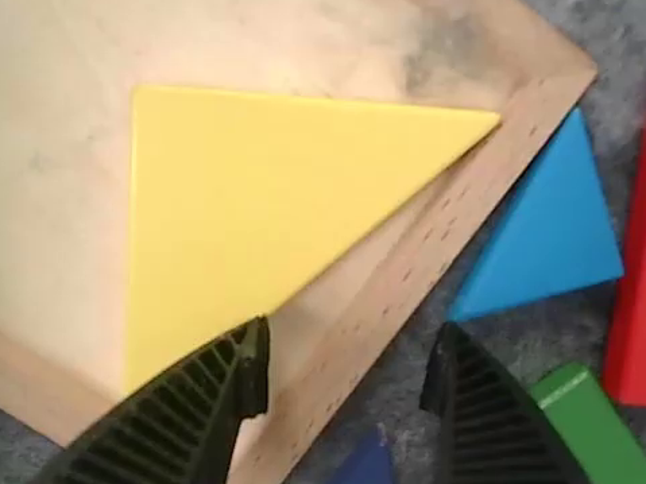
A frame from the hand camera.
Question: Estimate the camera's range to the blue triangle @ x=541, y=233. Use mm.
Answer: 119 mm

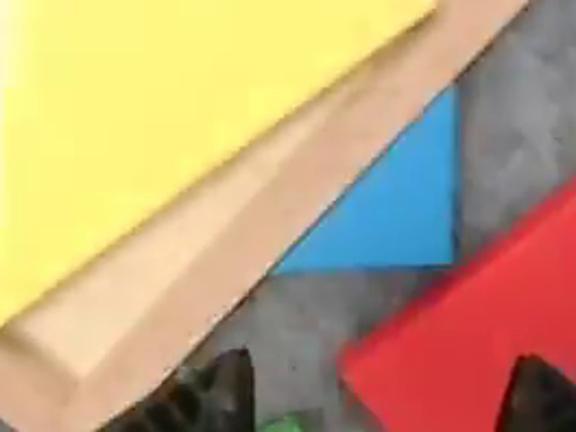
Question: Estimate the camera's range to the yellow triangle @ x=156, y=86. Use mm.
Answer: 162 mm

